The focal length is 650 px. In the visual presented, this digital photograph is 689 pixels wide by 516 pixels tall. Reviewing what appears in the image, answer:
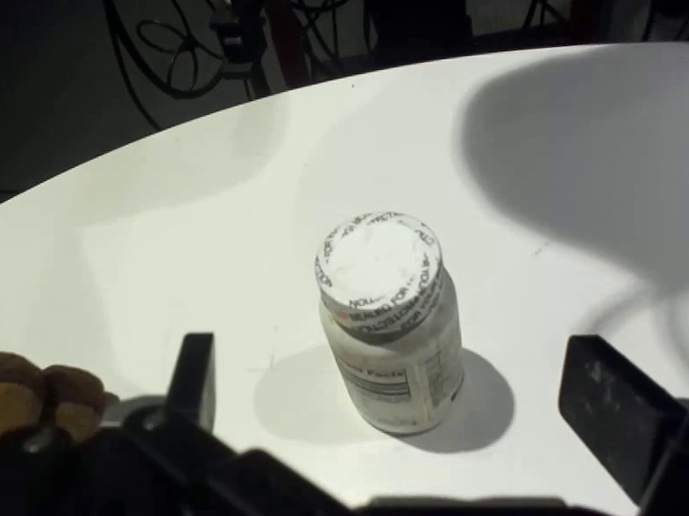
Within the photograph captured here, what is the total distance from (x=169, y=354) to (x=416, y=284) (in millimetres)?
156

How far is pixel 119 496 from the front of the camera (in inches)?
4.25

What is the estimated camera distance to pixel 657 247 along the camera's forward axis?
0.290 meters

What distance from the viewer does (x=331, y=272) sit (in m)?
0.206

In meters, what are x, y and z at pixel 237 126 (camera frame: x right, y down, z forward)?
(-0.068, -0.084, 0.409)

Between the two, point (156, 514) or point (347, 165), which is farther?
point (347, 165)

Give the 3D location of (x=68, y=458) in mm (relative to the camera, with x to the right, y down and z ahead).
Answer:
(-44, 32, 99)

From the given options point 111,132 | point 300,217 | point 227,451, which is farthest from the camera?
point 111,132

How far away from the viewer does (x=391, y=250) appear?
8.13 inches

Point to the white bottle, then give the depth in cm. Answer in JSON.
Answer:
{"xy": [394, 355], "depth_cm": 20.9}

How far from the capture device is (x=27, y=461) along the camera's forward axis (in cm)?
9.6

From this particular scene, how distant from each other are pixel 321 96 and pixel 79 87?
1631 mm

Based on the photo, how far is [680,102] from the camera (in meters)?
0.341

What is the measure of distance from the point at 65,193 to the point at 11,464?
0.342m

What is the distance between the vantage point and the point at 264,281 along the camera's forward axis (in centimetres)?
32.3

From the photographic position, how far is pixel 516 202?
12.69 inches

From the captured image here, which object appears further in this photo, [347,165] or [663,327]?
[347,165]

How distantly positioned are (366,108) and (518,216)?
0.409ft
